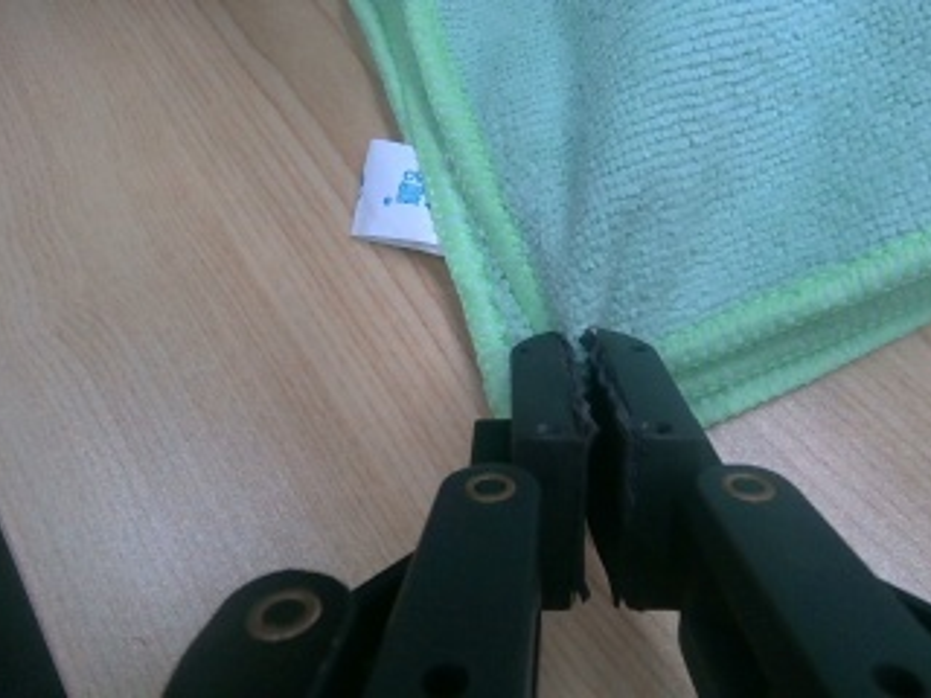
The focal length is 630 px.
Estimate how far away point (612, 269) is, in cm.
9.1
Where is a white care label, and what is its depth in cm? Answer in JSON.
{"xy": [394, 222], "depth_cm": 12.9}
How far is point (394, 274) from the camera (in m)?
0.127
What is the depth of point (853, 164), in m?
0.091
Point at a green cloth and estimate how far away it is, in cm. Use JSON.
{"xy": [740, 181], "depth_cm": 9.2}
